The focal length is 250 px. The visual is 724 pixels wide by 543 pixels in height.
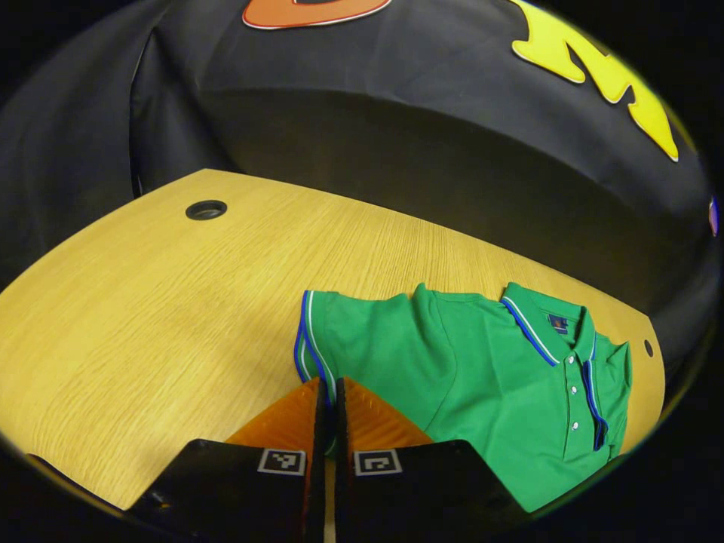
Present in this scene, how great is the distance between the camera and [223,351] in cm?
12.5

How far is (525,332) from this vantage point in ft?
0.62

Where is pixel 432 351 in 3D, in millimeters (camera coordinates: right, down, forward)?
(51, 64, 158)

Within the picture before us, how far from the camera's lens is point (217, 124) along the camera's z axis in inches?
10.66

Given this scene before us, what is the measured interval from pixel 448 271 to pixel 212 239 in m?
0.25

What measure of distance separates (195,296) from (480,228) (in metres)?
0.35

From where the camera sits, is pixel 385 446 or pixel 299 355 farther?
pixel 299 355

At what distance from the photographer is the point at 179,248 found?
0.605 feet

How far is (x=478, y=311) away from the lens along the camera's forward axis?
20.0cm

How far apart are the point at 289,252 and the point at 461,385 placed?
192mm

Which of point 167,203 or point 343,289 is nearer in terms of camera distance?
point 343,289

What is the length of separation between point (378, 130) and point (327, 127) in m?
0.07

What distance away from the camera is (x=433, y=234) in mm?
303

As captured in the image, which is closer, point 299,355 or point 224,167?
point 299,355

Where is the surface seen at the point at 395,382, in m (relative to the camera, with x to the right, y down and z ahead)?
(0.022, 0.080, 0.138)

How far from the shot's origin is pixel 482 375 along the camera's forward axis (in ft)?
0.49

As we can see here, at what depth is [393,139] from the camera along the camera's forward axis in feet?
0.85

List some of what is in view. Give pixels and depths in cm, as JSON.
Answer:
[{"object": "table", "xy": [165, 302], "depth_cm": 13.6}, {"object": "shirt", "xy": [498, 377], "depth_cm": 14.9}, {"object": "sleeve", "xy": [346, 343], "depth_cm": 15.4}]
